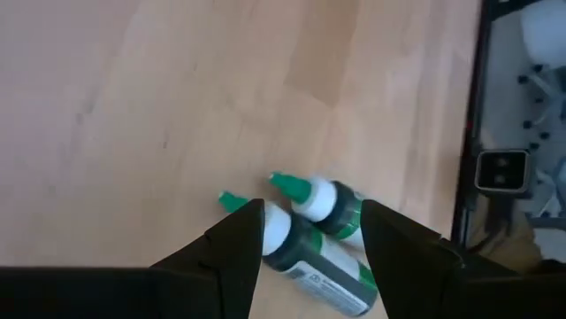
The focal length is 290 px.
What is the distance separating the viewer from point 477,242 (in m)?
0.309

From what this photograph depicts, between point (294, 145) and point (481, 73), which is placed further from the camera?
point (481, 73)

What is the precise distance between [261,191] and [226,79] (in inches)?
2.87

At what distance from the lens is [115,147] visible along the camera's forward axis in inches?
5.59

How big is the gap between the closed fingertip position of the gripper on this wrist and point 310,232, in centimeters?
6.2

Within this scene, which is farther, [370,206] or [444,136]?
[444,136]

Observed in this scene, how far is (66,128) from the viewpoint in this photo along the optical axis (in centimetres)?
13.2

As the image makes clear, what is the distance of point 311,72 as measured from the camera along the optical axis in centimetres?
21.0

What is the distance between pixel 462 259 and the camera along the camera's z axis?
0.062 m

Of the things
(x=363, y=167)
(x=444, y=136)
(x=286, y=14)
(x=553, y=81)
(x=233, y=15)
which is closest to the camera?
(x=233, y=15)

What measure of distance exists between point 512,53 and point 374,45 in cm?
302.8

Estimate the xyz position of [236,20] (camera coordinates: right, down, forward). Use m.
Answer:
(-0.031, -0.089, 0.180)

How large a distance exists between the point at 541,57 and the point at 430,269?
11.831 feet

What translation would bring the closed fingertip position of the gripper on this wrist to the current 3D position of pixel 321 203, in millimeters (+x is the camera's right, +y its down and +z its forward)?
(12, 6, 64)

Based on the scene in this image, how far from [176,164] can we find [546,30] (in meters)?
3.499

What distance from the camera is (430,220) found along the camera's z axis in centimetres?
28.1

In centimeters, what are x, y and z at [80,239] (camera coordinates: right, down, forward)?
(-9.6, 3.6, 13.3)

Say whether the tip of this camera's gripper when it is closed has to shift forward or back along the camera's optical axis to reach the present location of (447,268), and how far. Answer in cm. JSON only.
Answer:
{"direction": "back", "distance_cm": 5.1}

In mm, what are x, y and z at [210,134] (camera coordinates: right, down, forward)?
(-44, -16, 168)

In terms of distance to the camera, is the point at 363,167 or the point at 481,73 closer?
the point at 363,167

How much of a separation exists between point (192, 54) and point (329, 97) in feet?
0.338

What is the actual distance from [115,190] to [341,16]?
0.668ft

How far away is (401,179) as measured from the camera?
0.851 feet

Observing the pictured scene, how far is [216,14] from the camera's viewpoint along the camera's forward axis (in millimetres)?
173

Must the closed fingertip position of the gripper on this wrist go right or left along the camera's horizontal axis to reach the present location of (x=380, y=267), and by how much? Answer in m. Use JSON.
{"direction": "right", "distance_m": 0.019}

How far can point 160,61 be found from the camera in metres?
0.155

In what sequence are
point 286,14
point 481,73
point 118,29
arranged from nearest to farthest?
1. point 118,29
2. point 286,14
3. point 481,73
